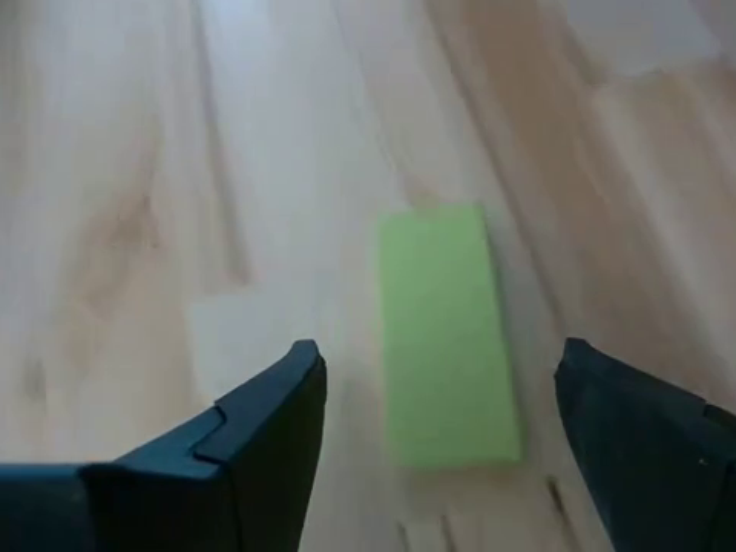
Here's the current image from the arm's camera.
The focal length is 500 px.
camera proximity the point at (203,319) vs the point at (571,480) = point at (571,480)
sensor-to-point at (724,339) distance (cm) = 11.8
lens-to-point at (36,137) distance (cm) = 17.6
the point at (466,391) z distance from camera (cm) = 12.4
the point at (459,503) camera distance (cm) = 11.6
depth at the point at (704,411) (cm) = 6.8
